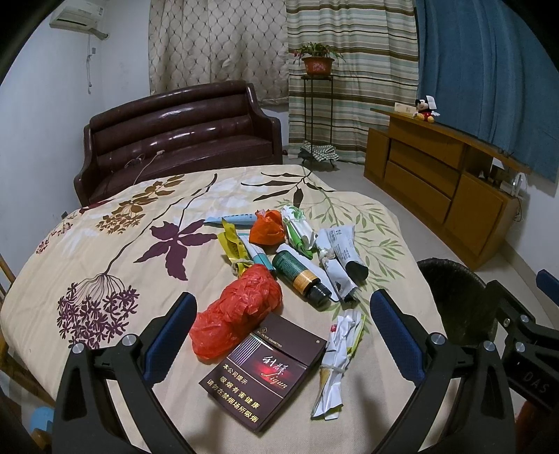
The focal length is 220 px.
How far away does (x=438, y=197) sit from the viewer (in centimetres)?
110.2

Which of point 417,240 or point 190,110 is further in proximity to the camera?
point 190,110

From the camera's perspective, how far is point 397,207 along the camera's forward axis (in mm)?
1482

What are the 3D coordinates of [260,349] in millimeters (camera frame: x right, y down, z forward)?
(-17, 86, 145)

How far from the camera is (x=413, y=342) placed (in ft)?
0.21

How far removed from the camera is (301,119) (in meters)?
2.10

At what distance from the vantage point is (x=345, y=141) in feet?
6.80

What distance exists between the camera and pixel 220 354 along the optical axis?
0.15 m

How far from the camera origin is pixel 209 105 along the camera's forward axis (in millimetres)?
1833

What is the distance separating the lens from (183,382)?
0.436 ft

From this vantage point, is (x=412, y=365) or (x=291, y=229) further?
(x=291, y=229)

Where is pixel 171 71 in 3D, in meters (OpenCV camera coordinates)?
(-1.237, -1.815, 1.614)

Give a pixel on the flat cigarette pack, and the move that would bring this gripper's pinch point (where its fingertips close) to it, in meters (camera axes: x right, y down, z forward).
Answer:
(262,370), offset (-0.014, 0.062, 0.000)

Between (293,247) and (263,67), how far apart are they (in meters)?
2.48

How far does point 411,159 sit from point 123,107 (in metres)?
2.59

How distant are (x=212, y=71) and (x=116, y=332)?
8.191 feet

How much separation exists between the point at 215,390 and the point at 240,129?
7.407 ft

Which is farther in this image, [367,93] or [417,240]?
[367,93]
